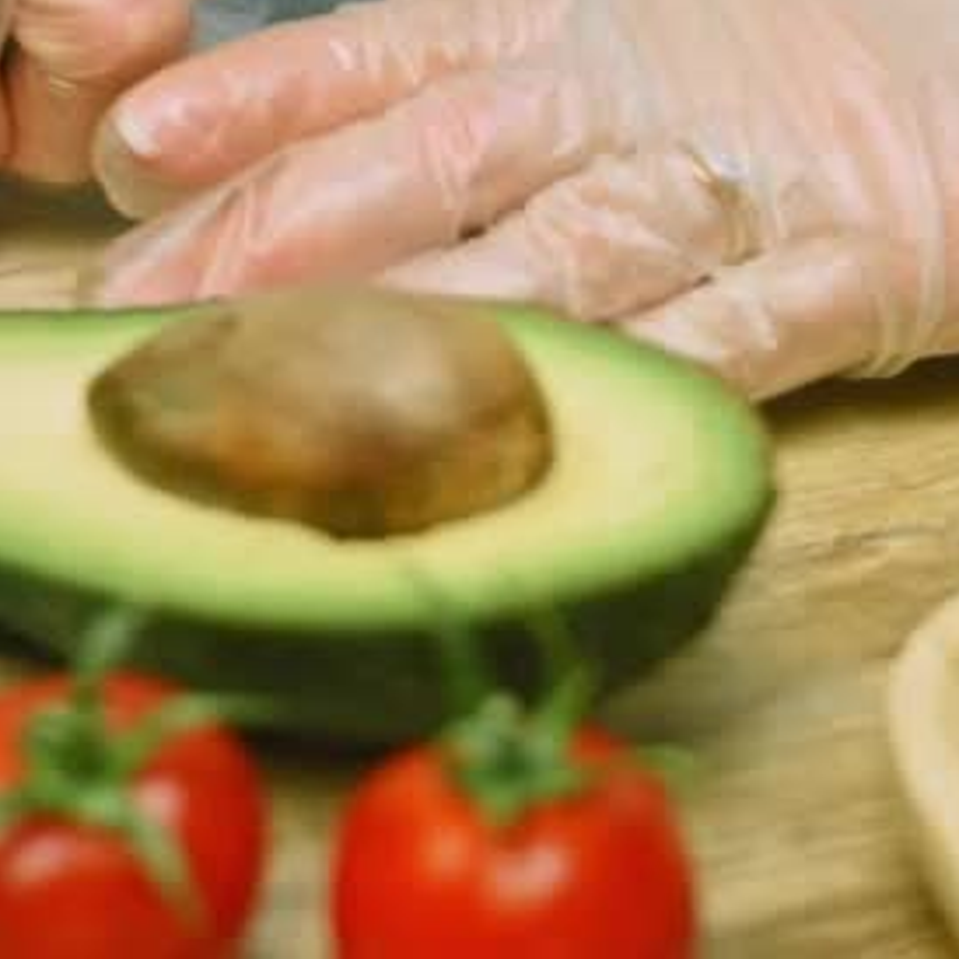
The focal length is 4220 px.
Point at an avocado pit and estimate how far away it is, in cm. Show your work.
Location: (330, 411)
Opposite edges: (89, 400), (547, 421)
Apparent size = √((547 − 89)² + (421 − 400)²) = 458 px
Physical size ≈ 5.0 cm
Depth = focal length × physical size ÷ apparent size = 4220 × 5.0 ÷ 458 = 46.1 cm
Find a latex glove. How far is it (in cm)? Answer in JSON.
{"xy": [712, 134], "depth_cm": 55.7}
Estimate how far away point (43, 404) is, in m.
0.475
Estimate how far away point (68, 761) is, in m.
0.407
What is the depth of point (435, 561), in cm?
45.5
